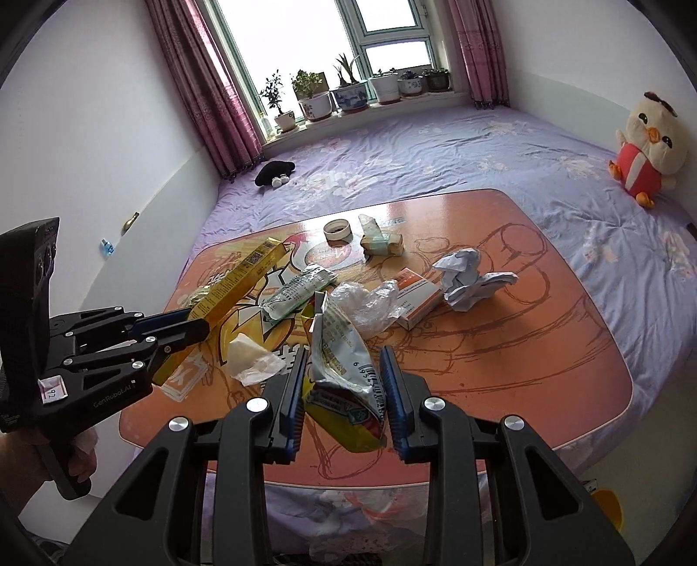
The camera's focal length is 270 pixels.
What's the range from the camera to the surface at <392, 379>? Use inches.
=> Looks like 3.6 inches.
Give an estimate of the distance between the surface at <392, 379> and the surface at <265, 312>. Use inches.
=> They're about 9.0 inches apart.
Which one is farther, camera-wise: the surface at <502, 226> or the surface at <443, 463>?
=> Looks like the surface at <502, 226>.
At what distance from the camera does the surface at <265, 312> appear? Use inches.
=> Roughly 11.5 inches from the viewpoint.
Is the surface at <155, 128> farther from the camera than the surface at <144, 375>, or is it the other way around?
=> The surface at <155, 128> is further away.
I need the actual distance from the surface at <443, 463> to the surface at <155, 128>, not the on-screen one. Use inches.
=> About 58.1 inches.
At what distance from the camera does the surface at <506, 364> appear? Use inches.
=> That's 7.3 inches.
